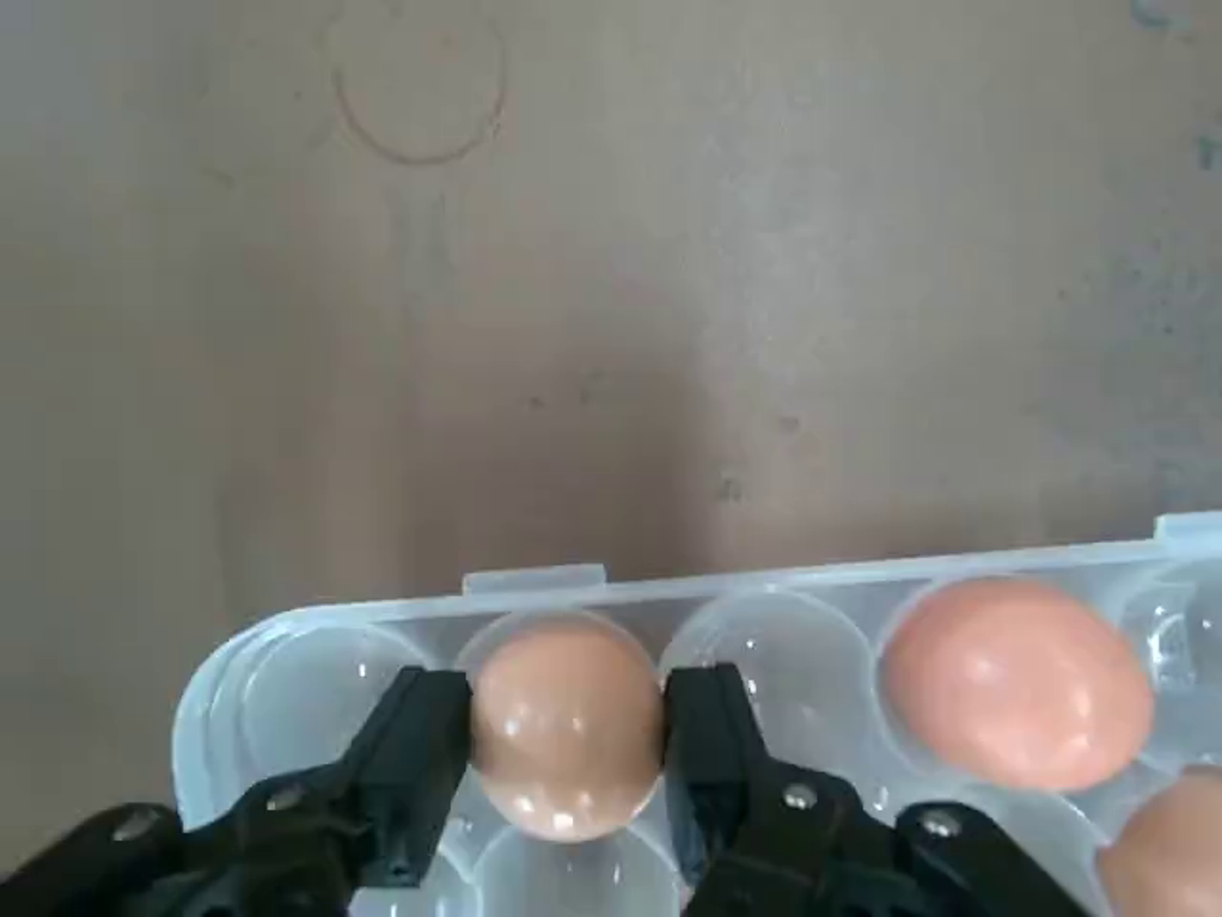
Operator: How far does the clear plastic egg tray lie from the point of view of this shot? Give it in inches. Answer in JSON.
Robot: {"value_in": 6.7}
